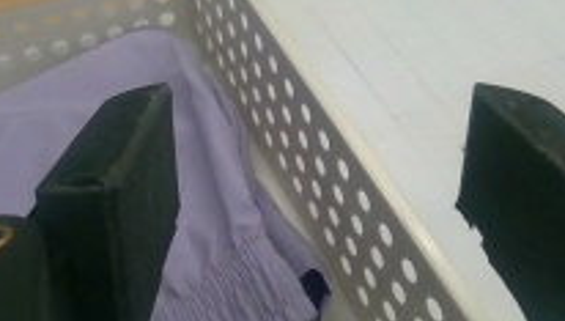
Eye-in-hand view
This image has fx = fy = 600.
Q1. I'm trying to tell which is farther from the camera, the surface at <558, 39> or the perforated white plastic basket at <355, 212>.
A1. the surface at <558, 39>

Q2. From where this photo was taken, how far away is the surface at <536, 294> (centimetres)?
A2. 8.9 centimetres

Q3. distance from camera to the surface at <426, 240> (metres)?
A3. 0.182 metres

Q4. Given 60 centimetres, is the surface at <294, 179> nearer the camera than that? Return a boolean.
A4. true

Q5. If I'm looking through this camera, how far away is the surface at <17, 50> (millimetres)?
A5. 310 millimetres

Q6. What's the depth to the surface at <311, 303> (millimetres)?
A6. 217 millimetres

